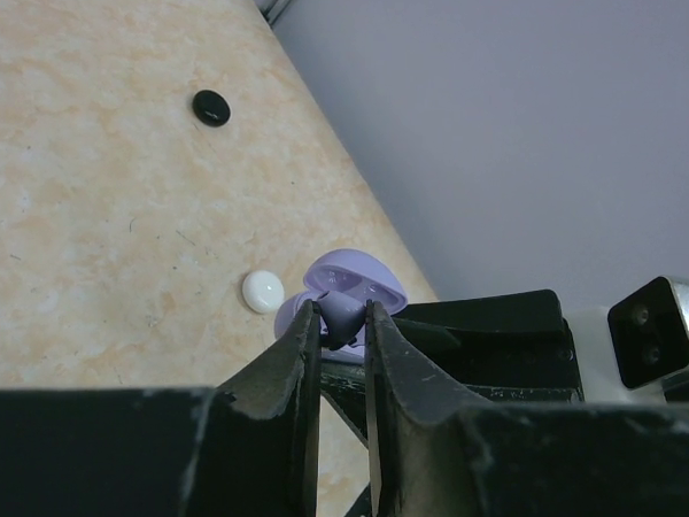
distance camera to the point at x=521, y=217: 690 mm
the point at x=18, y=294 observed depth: 345 mm
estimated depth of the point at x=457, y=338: 215 mm
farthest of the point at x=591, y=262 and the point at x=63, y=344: The point at x=591, y=262
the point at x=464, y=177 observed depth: 720 mm
